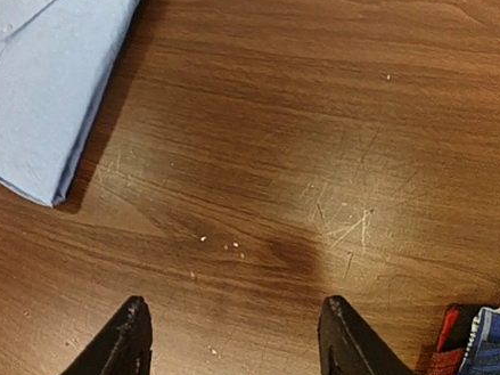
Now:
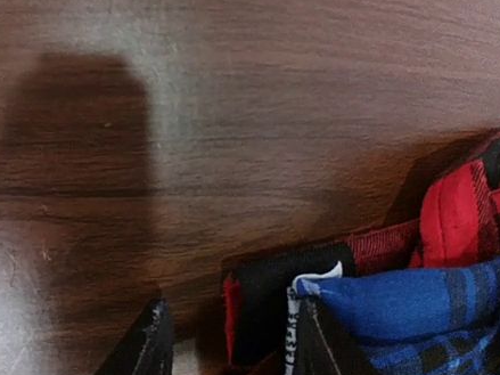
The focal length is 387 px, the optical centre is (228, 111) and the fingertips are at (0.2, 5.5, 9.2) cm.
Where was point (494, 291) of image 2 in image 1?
out of view
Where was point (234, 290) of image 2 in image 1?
[451, 315]
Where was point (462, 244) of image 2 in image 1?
out of view
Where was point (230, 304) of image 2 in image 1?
[447, 322]
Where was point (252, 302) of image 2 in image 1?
[458, 322]
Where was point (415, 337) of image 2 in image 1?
out of view
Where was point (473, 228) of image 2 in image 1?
out of view
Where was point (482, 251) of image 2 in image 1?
out of view
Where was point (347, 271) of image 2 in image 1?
out of view
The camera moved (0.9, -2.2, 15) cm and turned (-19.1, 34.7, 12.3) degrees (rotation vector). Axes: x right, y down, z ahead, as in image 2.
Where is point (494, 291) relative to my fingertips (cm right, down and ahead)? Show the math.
Same point in image 1: out of view, so can't triangulate
Depth ≈ 8.1 cm
Right of the camera ≈ 7.3 cm
Down from the camera ≈ 4.9 cm
From the fingertips = (right, down, depth) − fingertips = (7.3, 4.9, 8.1) − (0.2, 5.5, 9.2) = (7.1, -0.6, -1.1) cm
Is that point where the fingertips would close? no
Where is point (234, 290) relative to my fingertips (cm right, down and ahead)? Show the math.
Same point in image 1: (451, 315)
Lens distortion: too large to triangulate
Depth ≈ 9.7 cm
Right of the camera ≈ 0.1 cm
Down from the camera ≈ 4.8 cm
From the fingertips = (right, down, depth) − fingertips = (0.1, 4.8, 9.7) − (0.2, 5.5, 9.2) = (-0.1, -0.7, 0.5) cm
Is that point where the fingertips would close? maybe
